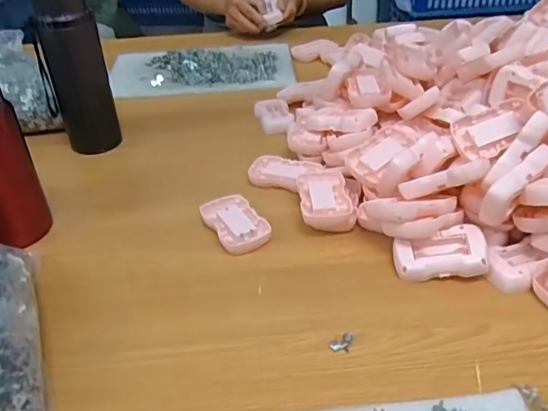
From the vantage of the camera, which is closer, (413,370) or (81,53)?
(413,370)

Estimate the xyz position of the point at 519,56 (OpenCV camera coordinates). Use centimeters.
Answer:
(28.8, -17.5, 62.5)

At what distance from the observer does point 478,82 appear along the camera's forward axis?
25.96 inches

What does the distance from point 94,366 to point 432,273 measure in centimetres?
31.9

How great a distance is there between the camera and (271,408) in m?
0.418

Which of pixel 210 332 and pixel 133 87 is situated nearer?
pixel 210 332

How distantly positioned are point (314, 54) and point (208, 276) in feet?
2.086

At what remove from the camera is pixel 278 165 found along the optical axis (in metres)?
0.700

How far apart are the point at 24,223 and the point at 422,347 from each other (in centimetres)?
45.2

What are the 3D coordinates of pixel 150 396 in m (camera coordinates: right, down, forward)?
(-0.100, 0.154, 0.427)

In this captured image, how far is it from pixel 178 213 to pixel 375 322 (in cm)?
27.2

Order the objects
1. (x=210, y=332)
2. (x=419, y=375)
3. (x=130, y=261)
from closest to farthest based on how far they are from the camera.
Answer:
(x=419, y=375) → (x=210, y=332) → (x=130, y=261)

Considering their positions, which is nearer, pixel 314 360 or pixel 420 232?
pixel 314 360

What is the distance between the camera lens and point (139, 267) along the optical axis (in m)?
0.555

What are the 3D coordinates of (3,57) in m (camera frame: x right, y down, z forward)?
(-0.455, -0.249, 0.885)

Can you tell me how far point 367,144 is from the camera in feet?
2.088

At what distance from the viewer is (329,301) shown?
1.673 feet

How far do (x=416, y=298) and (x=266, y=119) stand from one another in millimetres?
410

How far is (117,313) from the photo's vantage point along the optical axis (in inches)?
19.70

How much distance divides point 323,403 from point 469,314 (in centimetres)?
16.0

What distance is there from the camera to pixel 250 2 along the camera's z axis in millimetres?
1140

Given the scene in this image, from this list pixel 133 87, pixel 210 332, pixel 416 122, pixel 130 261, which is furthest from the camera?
pixel 133 87

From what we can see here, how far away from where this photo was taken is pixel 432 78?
733mm
